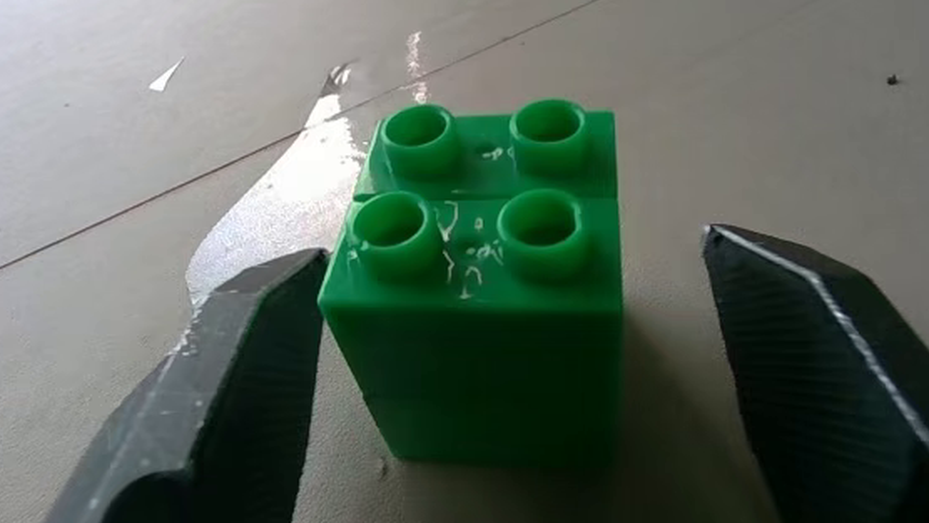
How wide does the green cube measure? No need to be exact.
My estimate is 3 centimetres.
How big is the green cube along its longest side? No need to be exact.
That's around 5 centimetres.
